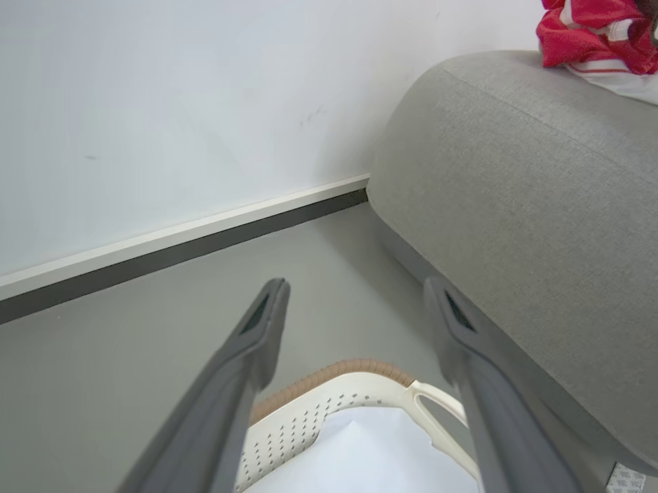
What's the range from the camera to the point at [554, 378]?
The point at [554, 378] sits about 0.371 meters away.
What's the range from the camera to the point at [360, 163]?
The point at [360, 163] sits about 0.666 meters away.
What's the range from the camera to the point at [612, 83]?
The point at [612, 83] sits about 0.357 meters away.
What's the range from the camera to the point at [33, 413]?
The point at [33, 413] sits about 0.360 meters away.
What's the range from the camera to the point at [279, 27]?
The point at [279, 27] sits about 0.413 meters away.
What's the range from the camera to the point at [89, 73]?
The point at [89, 73] sits about 0.334 meters away.
